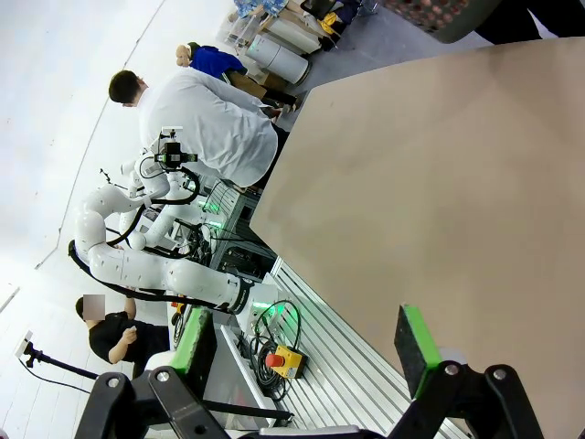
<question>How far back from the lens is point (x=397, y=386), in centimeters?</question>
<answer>About 60 centimeters.</answer>
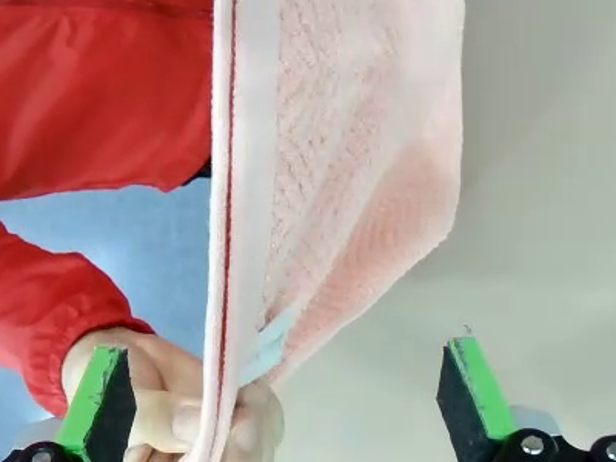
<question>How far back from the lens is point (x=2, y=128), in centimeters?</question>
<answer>About 43 centimeters.</answer>
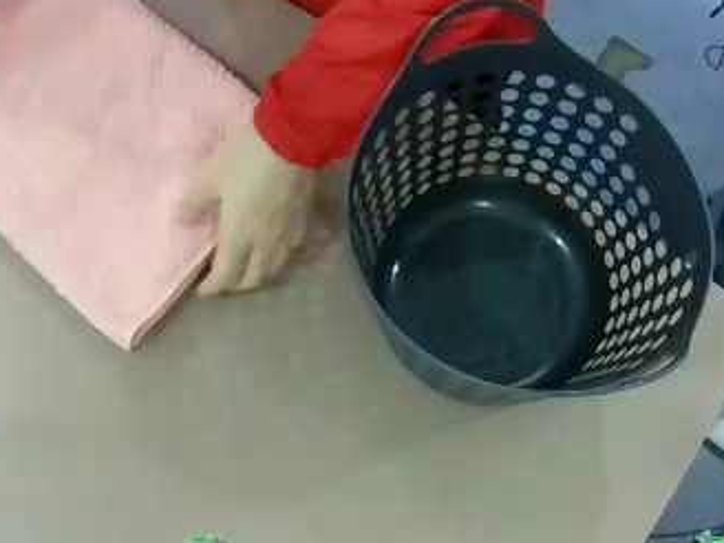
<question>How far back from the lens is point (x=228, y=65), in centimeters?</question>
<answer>About 76 centimeters.</answer>
